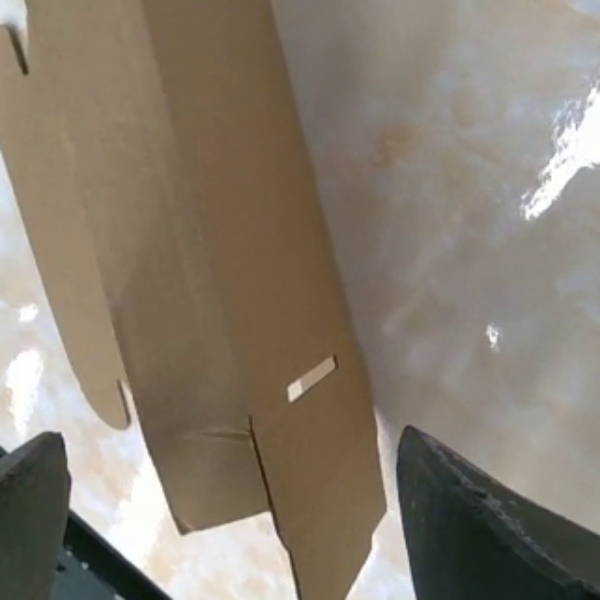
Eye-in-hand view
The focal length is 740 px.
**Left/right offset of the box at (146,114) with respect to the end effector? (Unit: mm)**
18 mm left

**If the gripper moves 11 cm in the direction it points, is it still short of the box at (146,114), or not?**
no

